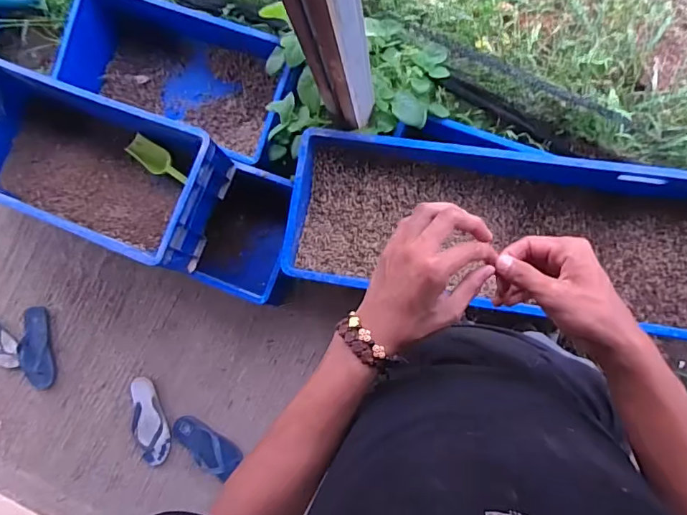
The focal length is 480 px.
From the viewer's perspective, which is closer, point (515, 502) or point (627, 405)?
point (515, 502)

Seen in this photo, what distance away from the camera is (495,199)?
1168 millimetres

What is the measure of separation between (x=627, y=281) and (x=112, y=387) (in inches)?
58.26

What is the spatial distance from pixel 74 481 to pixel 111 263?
2.261 ft

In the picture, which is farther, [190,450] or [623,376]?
[190,450]

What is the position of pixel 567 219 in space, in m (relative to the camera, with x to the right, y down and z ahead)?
(0.535, -0.090, 1.154)

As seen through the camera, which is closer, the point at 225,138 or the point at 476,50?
the point at 476,50

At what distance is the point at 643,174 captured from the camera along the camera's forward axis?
1040 mm

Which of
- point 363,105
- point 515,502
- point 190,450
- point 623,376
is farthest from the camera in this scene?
point 190,450

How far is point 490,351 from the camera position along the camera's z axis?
532 mm

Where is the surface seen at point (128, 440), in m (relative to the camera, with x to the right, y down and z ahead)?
(-0.676, 0.578, 1.477)

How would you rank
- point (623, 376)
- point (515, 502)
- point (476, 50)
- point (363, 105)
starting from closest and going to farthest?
point (515, 502) → point (623, 376) → point (363, 105) → point (476, 50)

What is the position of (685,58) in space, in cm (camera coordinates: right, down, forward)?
(91.1, -52.7, 131.0)

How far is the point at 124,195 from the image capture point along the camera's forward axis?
1.335 metres

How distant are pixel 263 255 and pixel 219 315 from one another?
234 mm

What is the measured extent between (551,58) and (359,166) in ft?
1.978

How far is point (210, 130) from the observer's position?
4.890ft

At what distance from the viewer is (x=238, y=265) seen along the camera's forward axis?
1493 mm

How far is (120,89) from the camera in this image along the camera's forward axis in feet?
5.140

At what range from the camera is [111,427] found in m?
1.488

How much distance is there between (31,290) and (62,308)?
5.98 inches

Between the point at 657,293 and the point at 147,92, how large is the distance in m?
1.551

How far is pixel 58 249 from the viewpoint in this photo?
1.570 metres
